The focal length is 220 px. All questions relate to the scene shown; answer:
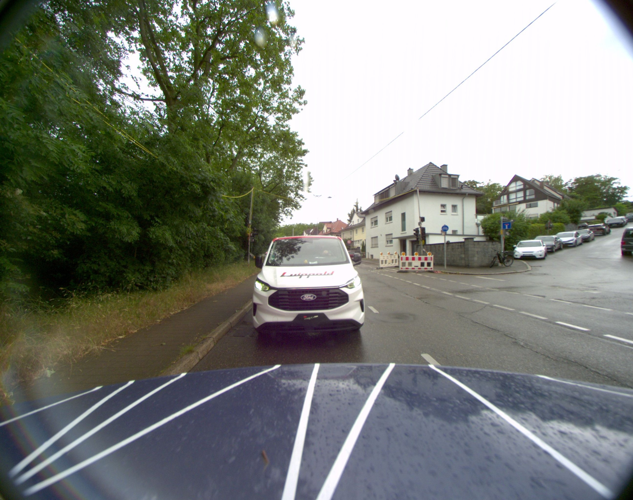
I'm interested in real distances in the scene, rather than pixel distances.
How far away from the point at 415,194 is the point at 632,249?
1539 centimetres

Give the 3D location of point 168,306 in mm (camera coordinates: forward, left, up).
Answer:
(5378, 3617, -1293)

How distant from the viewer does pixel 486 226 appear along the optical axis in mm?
21155

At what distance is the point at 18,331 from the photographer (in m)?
3.58

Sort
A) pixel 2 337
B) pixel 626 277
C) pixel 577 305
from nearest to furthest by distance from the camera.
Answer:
1. pixel 2 337
2. pixel 577 305
3. pixel 626 277

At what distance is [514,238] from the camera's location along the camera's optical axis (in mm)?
20570

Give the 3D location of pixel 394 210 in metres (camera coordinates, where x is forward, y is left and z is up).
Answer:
(27.87, -9.56, 5.27)

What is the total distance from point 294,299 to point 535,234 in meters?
32.3

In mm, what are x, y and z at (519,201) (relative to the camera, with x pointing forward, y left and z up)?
(50952, -46176, 11600)

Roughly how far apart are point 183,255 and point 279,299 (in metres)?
7.28

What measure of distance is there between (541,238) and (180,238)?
100 feet

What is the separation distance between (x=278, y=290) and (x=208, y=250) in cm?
896

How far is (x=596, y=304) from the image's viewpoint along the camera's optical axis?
5954 millimetres

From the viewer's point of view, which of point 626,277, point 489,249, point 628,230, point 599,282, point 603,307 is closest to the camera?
point 603,307

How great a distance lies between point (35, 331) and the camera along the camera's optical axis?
359 centimetres

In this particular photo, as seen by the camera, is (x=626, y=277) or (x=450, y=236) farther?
(x=450, y=236)

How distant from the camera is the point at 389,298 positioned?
24.9ft

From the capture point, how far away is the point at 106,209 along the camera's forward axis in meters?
4.97

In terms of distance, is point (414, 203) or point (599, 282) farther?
point (414, 203)

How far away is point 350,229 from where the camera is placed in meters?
58.7

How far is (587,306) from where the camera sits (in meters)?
5.89

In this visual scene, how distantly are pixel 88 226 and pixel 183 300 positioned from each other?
8.40 feet

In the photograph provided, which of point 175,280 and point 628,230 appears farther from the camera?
point 628,230
